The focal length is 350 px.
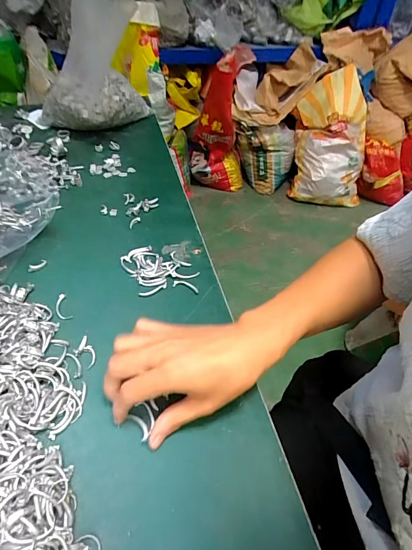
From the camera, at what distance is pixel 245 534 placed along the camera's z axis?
0.245m

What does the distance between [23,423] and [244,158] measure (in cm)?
172.2

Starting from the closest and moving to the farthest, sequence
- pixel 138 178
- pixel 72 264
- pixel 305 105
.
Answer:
pixel 72 264 → pixel 138 178 → pixel 305 105

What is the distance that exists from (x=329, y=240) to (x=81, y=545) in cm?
158.4

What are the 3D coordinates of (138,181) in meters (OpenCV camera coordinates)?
(-0.097, -0.135, 0.512)

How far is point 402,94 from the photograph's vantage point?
1.584m

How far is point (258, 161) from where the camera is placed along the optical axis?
1811mm

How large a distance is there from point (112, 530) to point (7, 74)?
1.448 m

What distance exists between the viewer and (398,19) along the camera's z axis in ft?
5.820

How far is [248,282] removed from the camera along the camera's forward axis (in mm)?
1398

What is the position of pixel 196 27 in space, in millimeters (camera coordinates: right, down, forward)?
(-42, -1069, 1532)

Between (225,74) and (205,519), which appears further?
(225,74)

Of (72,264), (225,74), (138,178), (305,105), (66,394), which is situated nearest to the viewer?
(66,394)

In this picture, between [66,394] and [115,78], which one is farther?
[115,78]

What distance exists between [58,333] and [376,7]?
212.9cm

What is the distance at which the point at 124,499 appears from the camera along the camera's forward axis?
252 millimetres

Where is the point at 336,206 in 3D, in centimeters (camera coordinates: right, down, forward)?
(67.0, -34.9, 181.9)

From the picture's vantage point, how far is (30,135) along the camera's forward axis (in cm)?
59.3

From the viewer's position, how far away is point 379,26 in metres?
1.728

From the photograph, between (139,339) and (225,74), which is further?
(225,74)

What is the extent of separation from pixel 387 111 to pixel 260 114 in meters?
0.585

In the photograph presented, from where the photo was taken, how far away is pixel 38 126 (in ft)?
2.056

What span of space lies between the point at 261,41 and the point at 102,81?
56.96 inches
